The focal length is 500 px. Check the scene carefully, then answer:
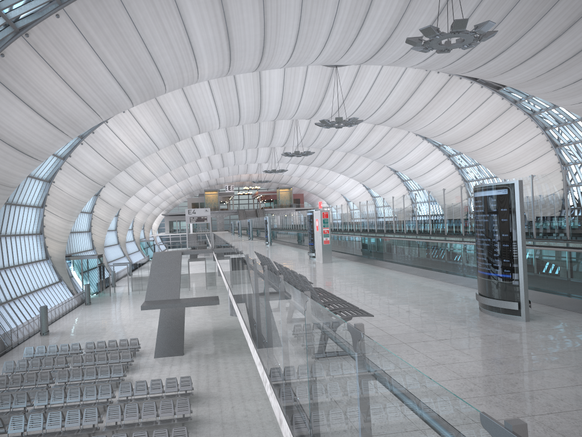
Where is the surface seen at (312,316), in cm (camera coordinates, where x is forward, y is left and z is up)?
(267, -11, -52)

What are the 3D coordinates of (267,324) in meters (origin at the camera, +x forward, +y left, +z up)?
(4.64, 0.21, -0.97)

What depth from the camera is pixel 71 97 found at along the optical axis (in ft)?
84.6

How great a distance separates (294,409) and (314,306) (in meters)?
1.12

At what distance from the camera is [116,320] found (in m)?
36.3

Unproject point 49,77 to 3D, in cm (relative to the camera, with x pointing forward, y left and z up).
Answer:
(2416, 1156, 677)

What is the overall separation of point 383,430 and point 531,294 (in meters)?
7.41

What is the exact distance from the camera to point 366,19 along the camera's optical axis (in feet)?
91.6

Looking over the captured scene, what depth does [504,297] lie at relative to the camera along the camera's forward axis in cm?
691

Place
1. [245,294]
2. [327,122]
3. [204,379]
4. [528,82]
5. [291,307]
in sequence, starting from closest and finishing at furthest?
[291,307]
[245,294]
[204,379]
[528,82]
[327,122]

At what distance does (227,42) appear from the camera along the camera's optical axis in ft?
89.5

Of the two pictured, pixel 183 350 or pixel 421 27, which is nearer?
pixel 183 350

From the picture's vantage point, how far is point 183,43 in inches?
1030

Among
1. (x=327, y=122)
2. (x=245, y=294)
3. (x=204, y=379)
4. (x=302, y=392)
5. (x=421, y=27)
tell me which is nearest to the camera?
(x=302, y=392)

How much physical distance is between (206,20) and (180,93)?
54.5ft

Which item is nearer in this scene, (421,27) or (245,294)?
(245,294)

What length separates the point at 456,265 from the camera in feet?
35.1

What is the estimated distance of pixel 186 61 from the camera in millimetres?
27711

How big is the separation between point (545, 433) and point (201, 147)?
203 feet

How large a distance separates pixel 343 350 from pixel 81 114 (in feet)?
93.8

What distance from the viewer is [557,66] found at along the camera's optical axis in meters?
32.1

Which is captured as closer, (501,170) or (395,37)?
(395,37)

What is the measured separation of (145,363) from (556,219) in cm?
2002
